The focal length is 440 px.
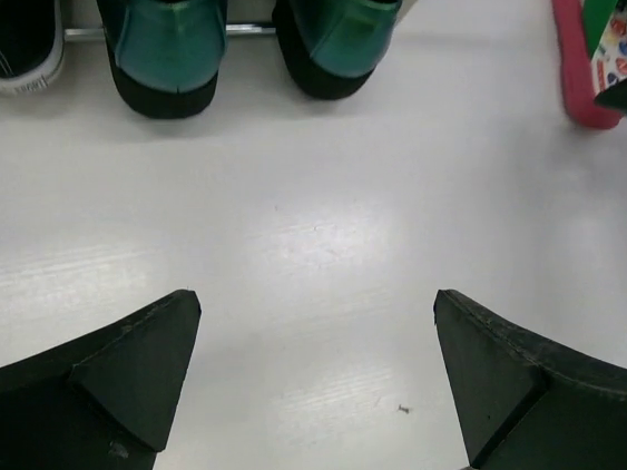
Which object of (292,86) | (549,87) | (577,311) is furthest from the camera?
(549,87)

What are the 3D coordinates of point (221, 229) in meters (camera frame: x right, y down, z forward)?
(-0.077, -0.004, 0.367)

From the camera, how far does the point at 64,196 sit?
0.33 m

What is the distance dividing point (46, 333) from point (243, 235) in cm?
16.0

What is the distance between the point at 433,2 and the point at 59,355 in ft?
1.71

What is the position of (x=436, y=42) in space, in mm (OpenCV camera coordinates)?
(134, -210, 476)

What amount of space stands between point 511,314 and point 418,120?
0.23 metres

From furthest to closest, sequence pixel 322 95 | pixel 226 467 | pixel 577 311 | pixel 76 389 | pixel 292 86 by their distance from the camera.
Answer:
pixel 577 311, pixel 292 86, pixel 322 95, pixel 226 467, pixel 76 389

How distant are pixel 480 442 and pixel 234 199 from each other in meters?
0.30

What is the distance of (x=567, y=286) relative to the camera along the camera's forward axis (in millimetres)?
478

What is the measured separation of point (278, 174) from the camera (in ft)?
1.29

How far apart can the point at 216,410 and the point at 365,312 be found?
15.1cm

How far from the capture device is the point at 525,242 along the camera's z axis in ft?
1.54

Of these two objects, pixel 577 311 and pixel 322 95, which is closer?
pixel 322 95

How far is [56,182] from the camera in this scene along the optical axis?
33.4 cm

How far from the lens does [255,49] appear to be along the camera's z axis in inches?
15.94

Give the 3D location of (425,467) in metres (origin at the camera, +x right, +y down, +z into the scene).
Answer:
(0.103, 0.214, 0.387)

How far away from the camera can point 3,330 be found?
12.09 inches

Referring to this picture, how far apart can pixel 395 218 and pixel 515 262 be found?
0.15 metres

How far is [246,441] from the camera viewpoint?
1.126ft

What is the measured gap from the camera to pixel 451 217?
44.3cm

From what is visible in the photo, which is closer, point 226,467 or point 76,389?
point 76,389

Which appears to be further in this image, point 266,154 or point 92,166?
point 266,154
